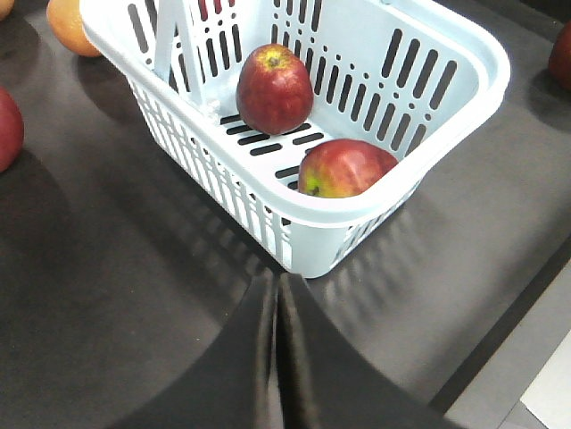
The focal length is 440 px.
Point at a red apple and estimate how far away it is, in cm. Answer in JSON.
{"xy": [274, 93], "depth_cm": 39.5}
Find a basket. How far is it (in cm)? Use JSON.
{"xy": [407, 75], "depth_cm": 36.4}
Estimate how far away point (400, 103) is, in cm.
37.4
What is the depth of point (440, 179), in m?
0.415
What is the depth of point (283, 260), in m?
0.345
